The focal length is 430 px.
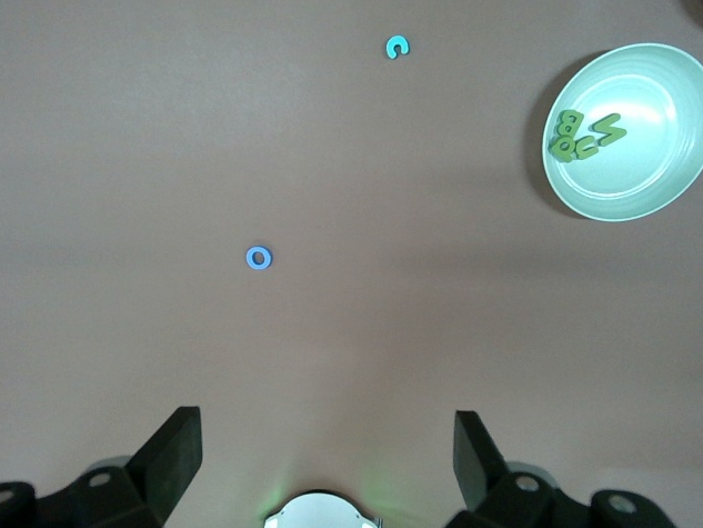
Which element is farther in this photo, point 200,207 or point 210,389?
point 210,389

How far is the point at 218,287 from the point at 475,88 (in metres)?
0.42

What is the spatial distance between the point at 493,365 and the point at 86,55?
0.66m

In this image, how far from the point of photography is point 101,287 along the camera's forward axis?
604 mm

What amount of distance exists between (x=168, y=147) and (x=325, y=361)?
358 millimetres

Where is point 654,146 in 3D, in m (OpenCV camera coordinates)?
(0.366, -0.142, 0.513)

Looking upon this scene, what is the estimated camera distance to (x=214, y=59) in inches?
20.12

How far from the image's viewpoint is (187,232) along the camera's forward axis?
22.68 inches

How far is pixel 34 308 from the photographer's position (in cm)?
61.8

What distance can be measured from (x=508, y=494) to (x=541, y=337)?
0.55m

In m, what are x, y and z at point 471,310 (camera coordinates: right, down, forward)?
(0.166, 0.065, 0.595)

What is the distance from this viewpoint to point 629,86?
19.42 inches

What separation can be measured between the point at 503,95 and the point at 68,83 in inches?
20.72

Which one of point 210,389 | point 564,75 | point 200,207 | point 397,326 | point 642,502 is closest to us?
point 642,502

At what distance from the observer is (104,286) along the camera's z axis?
23.79 inches

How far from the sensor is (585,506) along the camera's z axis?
105mm

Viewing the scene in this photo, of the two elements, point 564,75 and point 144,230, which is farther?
point 144,230

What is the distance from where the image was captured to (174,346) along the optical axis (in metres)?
0.63

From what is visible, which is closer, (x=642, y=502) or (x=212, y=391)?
(x=642, y=502)

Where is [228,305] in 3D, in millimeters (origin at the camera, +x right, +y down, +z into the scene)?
(-173, 58, 606)

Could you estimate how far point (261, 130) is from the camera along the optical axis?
534 mm

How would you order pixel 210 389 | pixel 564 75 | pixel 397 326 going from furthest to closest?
pixel 210 389 → pixel 397 326 → pixel 564 75

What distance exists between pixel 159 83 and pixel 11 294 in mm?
374
